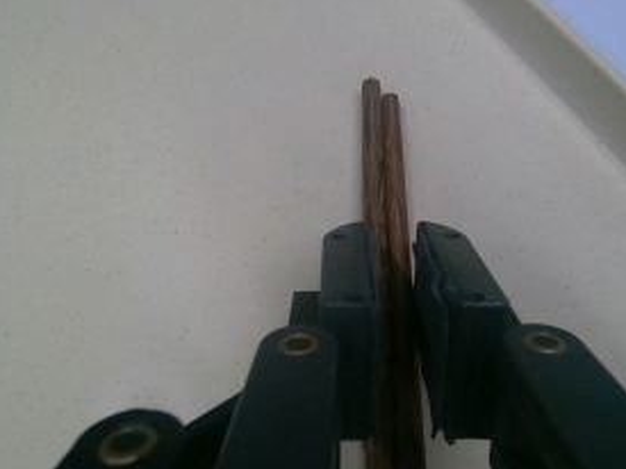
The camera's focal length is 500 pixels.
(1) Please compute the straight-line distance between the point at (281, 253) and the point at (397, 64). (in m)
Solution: 0.062 metres.
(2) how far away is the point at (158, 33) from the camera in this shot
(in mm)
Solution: 148 millimetres.
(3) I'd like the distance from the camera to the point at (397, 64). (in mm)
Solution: 134 millimetres.
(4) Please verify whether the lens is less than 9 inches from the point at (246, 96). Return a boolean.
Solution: True
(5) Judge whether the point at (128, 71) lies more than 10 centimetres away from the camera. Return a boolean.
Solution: True
